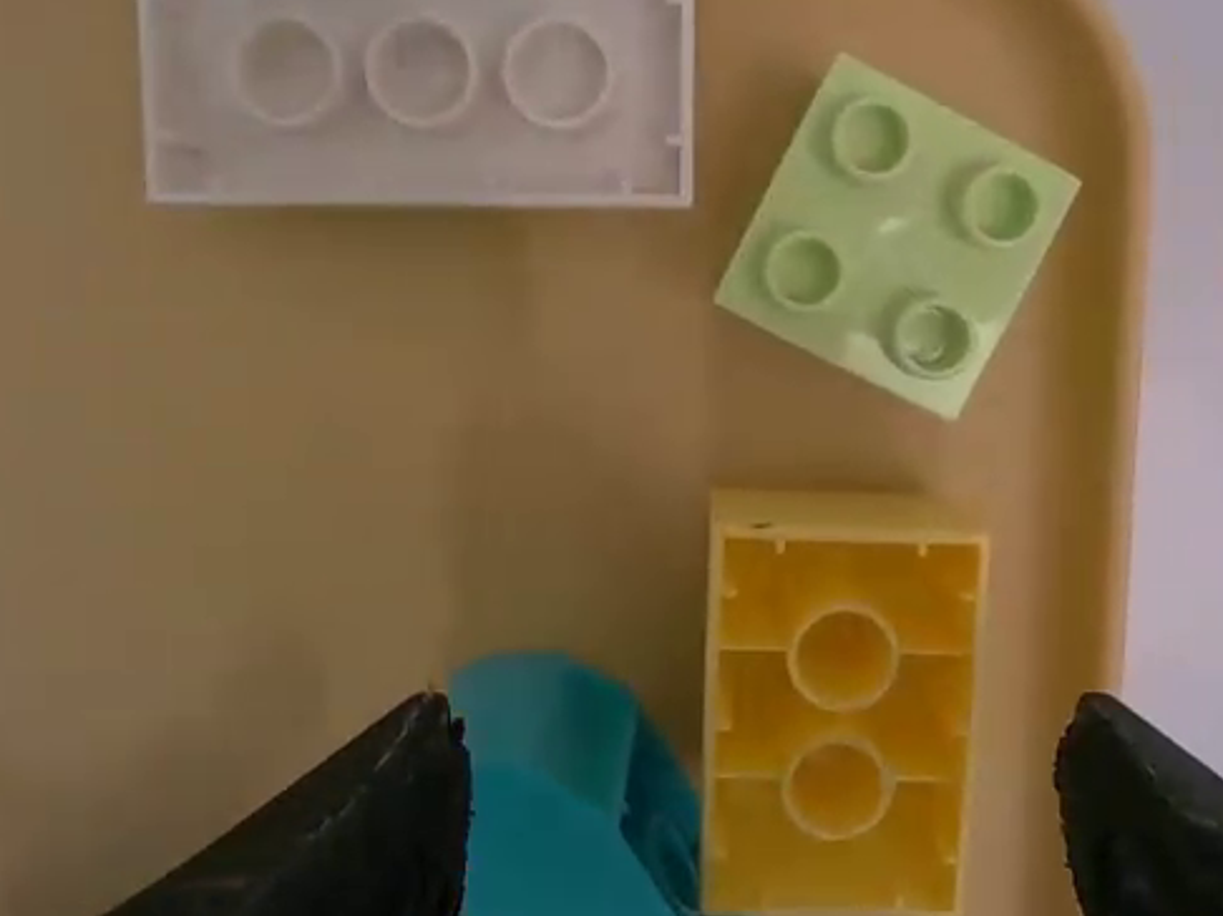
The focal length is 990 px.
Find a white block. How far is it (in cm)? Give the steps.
Pixel: (403, 66)
Edges: (142, 63), (691, 70)
Size in pixels = sqrt((691 - 142)^2 + (70 - 63)^2) = 549 px
Physical size: about 6.5 cm
Depth = focal length * physical size / size in pixels = 990 * 6.5 / 549 = 11.7 cm
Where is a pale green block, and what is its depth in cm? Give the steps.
Pixel: (899, 235)
Edges: (835, 364), (959, 116)
Size in pixels = sqrt((959 - 835)^2 + (364 - 116)^2) = 277 px
Physical size: about 3.2 cm
Depth = focal length * physical size / size in pixels = 990 * 3.2 / 277 = 11.4 cm
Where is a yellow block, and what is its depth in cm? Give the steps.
Pixel: (844, 595)
Edges: (705, 701), (972, 709)
Size in pixels = sqrt((972 - 705)^2 + (709 - 701)^2) = 267 px
Physical size: about 3.2 cm
Depth = focal length * physical size / size in pixels = 990 * 3.2 / 267 = 11.9 cm
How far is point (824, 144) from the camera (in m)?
0.11
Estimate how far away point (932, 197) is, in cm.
11.4
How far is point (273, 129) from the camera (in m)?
0.12
